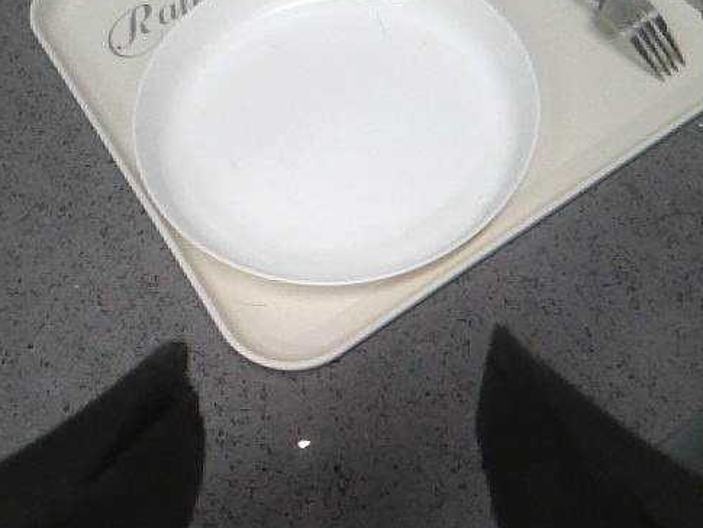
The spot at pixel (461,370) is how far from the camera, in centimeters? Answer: 28.1 cm.
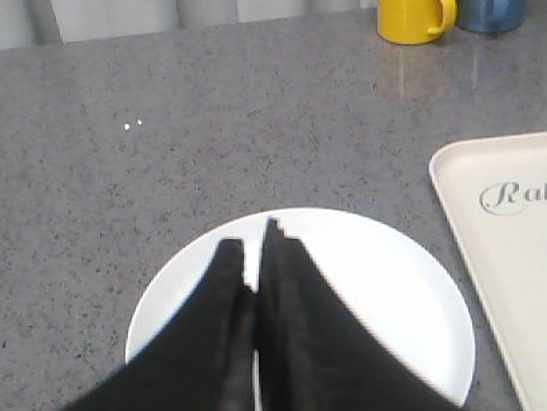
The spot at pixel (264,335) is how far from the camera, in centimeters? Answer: 11.0 cm.
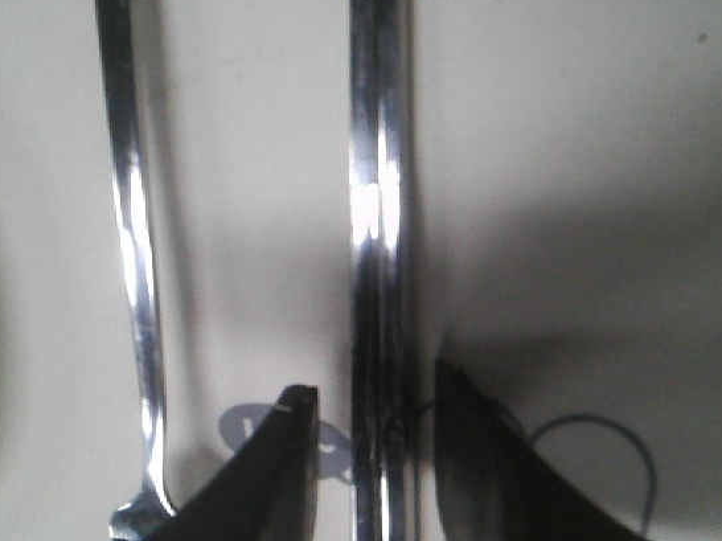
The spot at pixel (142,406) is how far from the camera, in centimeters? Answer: 15.1 cm.
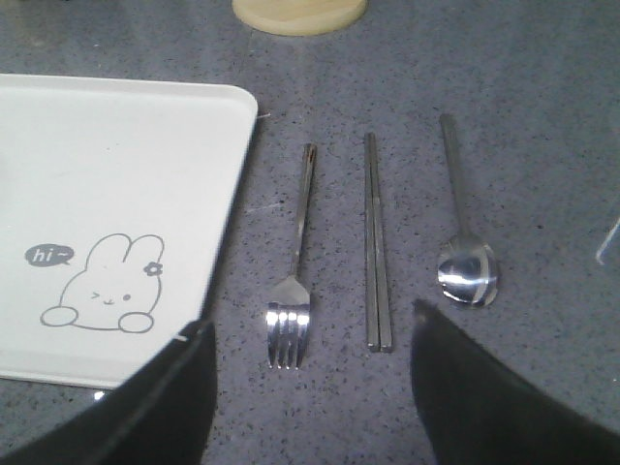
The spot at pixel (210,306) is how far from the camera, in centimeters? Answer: 28.7 cm.
